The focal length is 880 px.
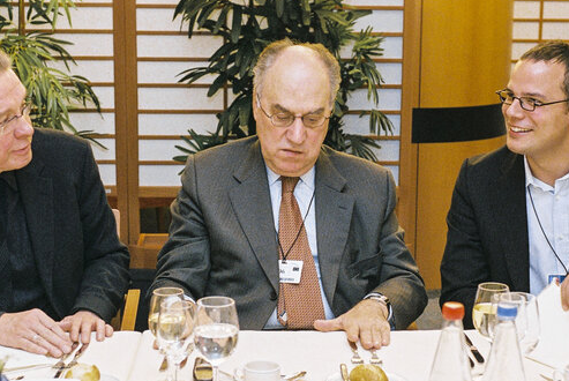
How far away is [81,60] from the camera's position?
14.2 feet

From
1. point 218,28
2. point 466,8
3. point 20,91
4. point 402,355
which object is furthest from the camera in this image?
point 466,8

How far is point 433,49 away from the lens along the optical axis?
5035 millimetres

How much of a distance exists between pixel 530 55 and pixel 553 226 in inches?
21.1

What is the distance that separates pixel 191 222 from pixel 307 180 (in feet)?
1.20

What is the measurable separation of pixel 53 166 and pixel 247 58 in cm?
144

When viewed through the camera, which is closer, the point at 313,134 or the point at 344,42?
the point at 313,134

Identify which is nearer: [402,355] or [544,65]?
[402,355]

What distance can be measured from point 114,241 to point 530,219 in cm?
128

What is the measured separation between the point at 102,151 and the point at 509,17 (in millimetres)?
2537

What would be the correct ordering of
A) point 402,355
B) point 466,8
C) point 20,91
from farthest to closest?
point 466,8 → point 20,91 → point 402,355

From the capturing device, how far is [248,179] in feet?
8.44

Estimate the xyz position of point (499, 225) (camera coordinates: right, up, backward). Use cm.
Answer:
(65, -11, -266)

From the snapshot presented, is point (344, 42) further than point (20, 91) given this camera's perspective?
Yes

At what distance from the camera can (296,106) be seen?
2.47 meters

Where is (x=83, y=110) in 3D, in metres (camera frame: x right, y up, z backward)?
(-0.99, 0.40, -4.35)

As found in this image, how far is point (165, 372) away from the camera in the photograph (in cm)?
184

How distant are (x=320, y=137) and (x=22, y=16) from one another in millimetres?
2043

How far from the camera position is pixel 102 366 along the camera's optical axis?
1859mm

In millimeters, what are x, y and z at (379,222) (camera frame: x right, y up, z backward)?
(280, -94, -2604)

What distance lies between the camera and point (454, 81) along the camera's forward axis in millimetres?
5058

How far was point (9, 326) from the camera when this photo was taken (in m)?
2.01

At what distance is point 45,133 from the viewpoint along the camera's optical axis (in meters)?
2.62
